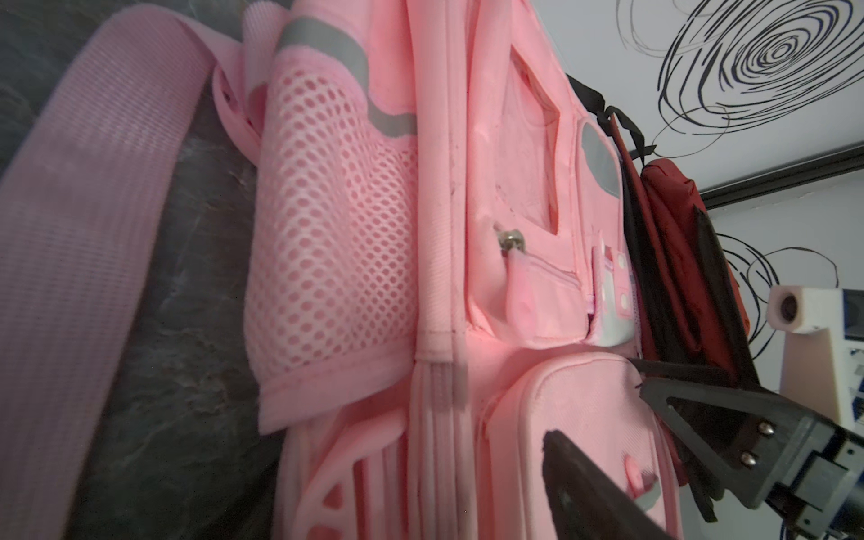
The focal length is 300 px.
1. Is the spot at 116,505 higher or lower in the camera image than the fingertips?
In the camera image, the spot at 116,505 appears lower than the fingertips.
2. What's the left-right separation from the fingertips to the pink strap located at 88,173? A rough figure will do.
From here, 0.08 metres left.
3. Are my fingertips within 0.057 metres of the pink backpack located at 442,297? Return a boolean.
True
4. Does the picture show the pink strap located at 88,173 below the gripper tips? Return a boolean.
False.
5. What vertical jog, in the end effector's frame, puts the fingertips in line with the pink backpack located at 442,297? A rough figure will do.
Move 0.04 metres up.
